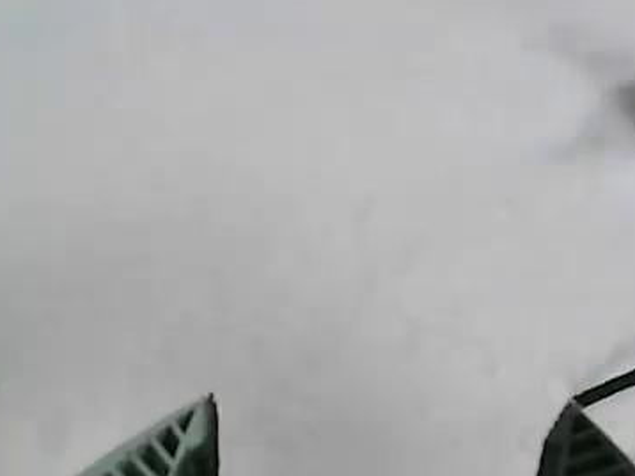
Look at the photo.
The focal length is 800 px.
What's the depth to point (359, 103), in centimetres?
Around 29.8 cm
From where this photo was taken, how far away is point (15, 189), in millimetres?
Around 285 mm
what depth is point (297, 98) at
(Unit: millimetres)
Around 298 mm
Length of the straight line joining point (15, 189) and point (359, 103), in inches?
Around 5.1 in
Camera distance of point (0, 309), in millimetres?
Around 272 mm
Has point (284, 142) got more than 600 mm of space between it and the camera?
No
